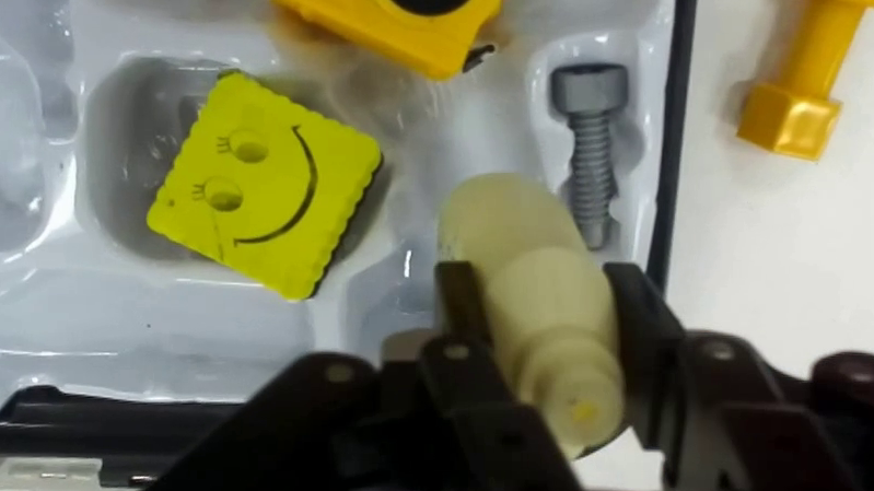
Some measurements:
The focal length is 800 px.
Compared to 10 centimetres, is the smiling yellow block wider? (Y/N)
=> N
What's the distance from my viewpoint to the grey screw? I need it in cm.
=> That's 22.1 centimetres.
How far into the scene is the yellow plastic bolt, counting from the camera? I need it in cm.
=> 24.2 centimetres.
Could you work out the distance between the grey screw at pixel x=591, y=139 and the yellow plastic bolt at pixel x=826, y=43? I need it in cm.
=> Close to 8.5 centimetres.
